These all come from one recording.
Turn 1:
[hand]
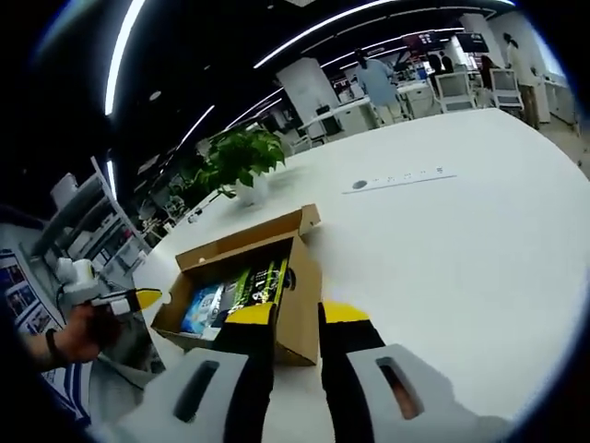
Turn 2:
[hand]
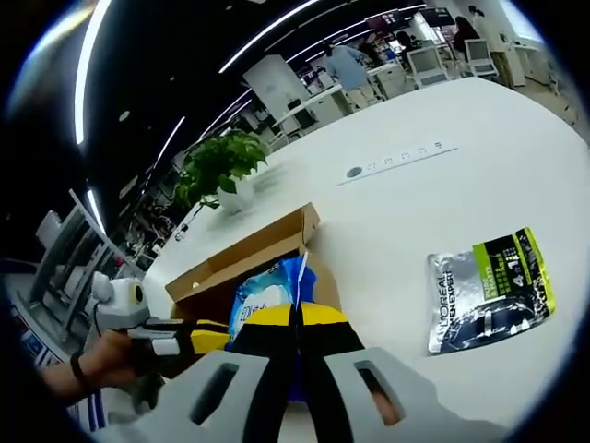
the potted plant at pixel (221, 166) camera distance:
590 mm
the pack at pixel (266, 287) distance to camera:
158 mm
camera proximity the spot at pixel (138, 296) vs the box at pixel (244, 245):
The spot at pixel (138, 296)
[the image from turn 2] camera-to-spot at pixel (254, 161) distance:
673 mm
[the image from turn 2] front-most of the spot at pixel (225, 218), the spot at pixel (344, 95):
The spot at pixel (225, 218)
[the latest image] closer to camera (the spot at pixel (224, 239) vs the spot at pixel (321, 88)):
The spot at pixel (224, 239)
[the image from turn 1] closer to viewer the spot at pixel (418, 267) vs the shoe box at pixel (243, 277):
The spot at pixel (418, 267)
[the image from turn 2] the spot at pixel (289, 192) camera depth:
572 mm
